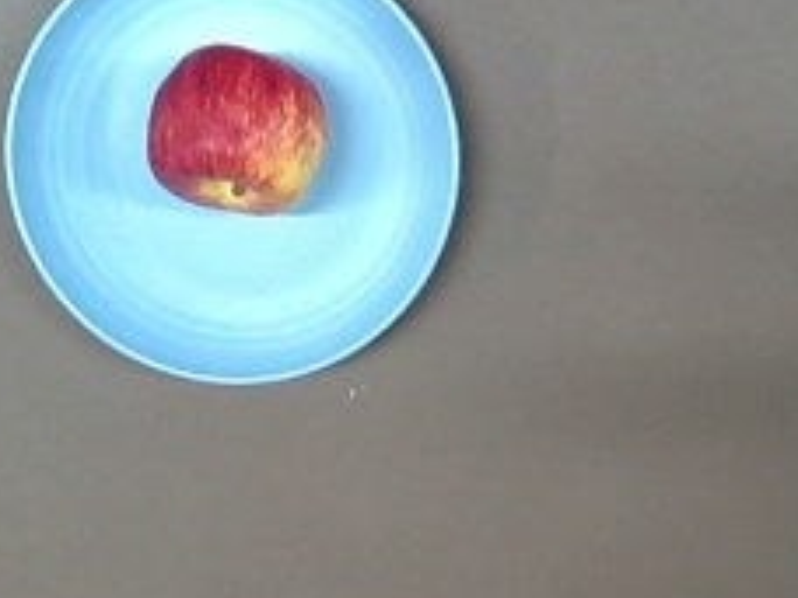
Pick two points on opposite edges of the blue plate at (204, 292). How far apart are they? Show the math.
Real size ≈ 19.7 cm
Opposite edges: (8, 157), (456, 157)
Size in the image = 456 - 8 = 448 px
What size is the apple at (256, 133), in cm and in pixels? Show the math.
Real size ≈ 7.0 cm
Opposite edges: (153, 112), (325, 147)
Size in the image = √((325 - 153)² + (147 - 112)²) = 176 px
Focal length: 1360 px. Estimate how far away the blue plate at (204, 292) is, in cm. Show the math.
Depth = focal length · real size / size in the image = 1360 · 19.7 / 448 = 59.8 cm
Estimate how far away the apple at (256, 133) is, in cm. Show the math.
Depth = focal length · real size / size in the image = 1360 · 7.0 / 176 = 54.1 cm
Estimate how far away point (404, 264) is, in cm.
60.7
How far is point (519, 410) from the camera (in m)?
0.64
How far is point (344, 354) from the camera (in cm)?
60.7
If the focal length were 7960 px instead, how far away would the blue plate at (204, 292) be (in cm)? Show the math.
Depth = focal length · real size / size in the image = 7960 · 19.7 / 448 = 350.0 cm
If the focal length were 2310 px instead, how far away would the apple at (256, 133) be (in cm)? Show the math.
Depth = focal length · real size / size in the image = 2310 · 7.0 / 176 = 91.9 cm
